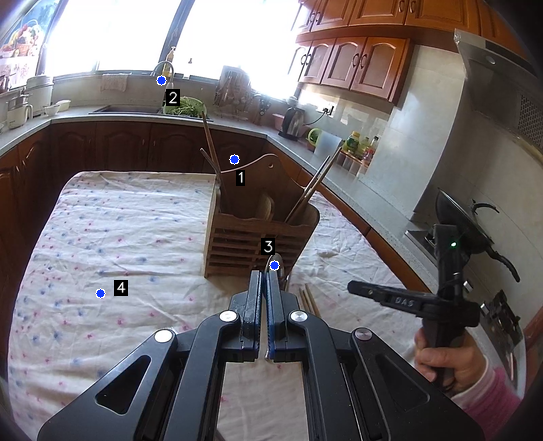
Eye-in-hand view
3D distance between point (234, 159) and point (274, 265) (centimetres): 125.7
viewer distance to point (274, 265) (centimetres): 13.0
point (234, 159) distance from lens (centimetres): 129.7
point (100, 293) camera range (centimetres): 21.2
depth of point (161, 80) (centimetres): 119.8
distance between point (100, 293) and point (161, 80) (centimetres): 164.0
